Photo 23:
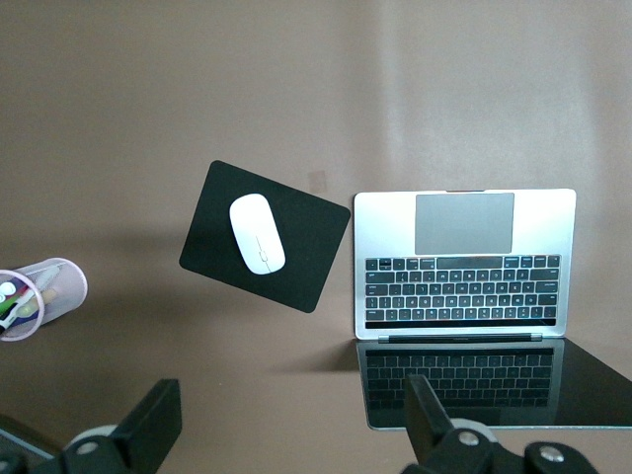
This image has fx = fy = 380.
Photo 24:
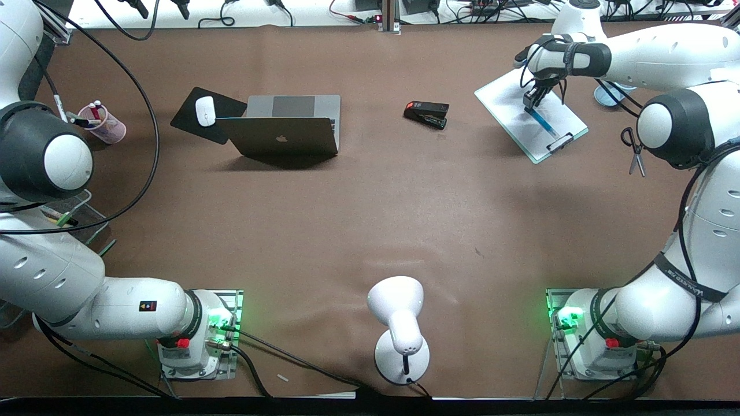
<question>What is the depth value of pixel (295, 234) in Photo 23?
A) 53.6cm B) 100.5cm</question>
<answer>A</answer>
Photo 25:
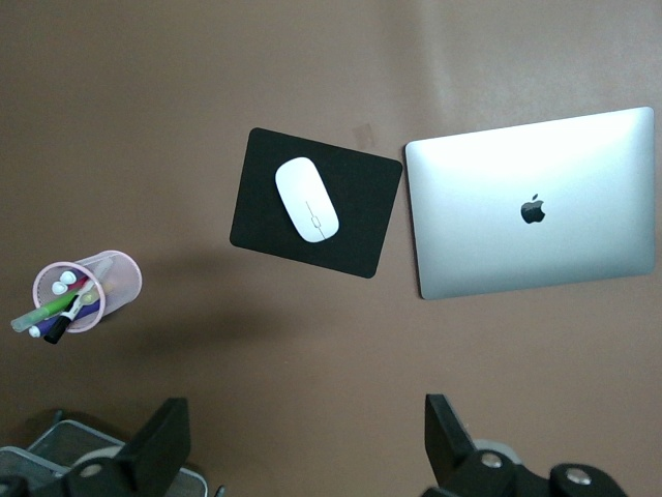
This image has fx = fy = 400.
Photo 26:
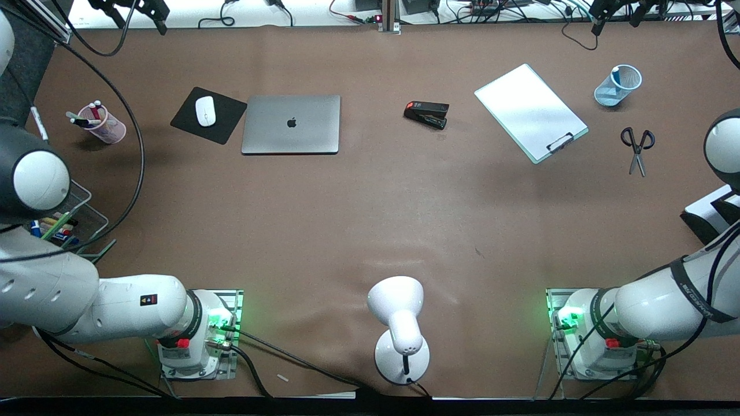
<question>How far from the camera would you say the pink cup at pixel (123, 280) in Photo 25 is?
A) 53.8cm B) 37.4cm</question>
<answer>A</answer>
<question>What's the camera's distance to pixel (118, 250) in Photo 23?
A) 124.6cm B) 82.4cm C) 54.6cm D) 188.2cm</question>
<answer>C</answer>
